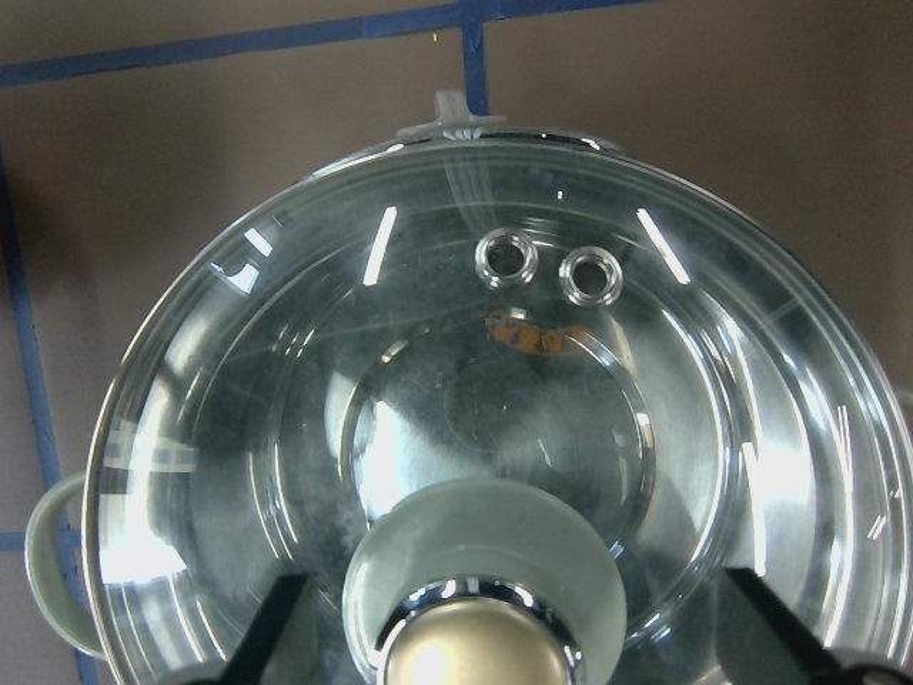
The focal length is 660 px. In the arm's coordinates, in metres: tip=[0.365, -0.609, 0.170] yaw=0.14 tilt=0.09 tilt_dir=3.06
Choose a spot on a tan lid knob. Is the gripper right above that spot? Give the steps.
Tan lid knob: pixel (467, 641)
Spot straight below the gripper: (509, 585)
Error right in the picture ≈ -0.008 m
Error up in the picture ≈ 0.002 m
Picture right, in the arm's axes = (cos(yaw), sin(yaw)) = (cos(0.14), sin(0.14)) = (0.990, 0.140)
Picture up, in the arm's axes = (-sin(yaw), cos(yaw)) = (-0.140, 0.990)
Move = error right · picture right + error up · picture up = -0.008 · (0.990, 0.140) + 0.002 · (-0.140, 0.990) = (-0.008, 0.001) m
New position = tip + move = (0.365, -0.609) + (-0.008, 0.001) = (0.357, -0.608) m
Length of the move = √((-0.008)² + 0.001²) = 0.008 m
Lined up (within 0.02 m)? 0.008 < 0.02, so yes
